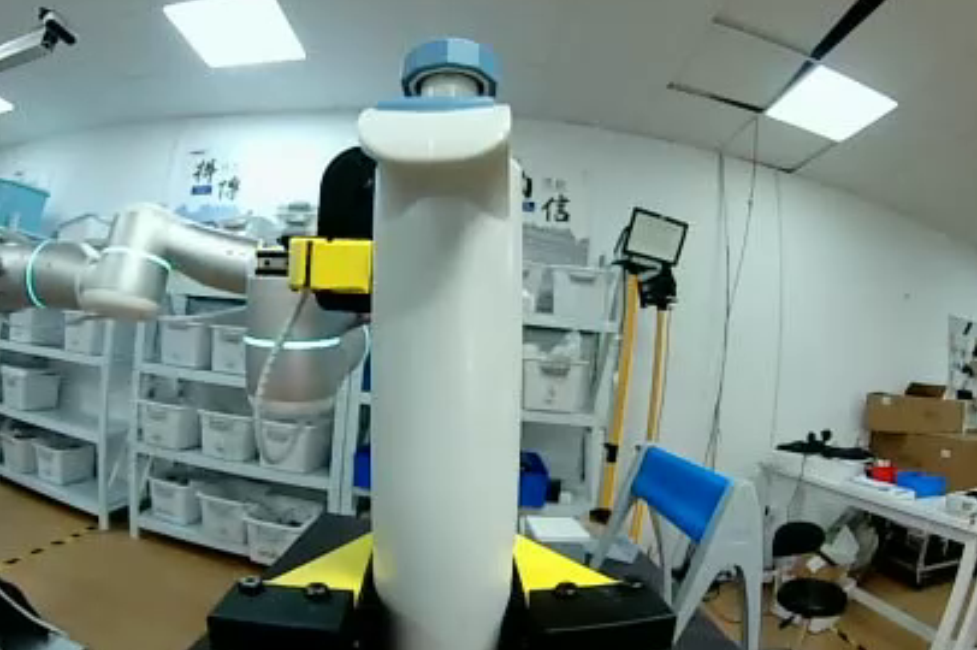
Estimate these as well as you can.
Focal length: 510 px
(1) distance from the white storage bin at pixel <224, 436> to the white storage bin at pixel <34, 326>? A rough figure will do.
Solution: 1610 millimeters.
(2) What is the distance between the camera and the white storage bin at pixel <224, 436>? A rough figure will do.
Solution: 2268 millimeters.
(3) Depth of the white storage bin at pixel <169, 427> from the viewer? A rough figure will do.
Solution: 2256 millimeters.
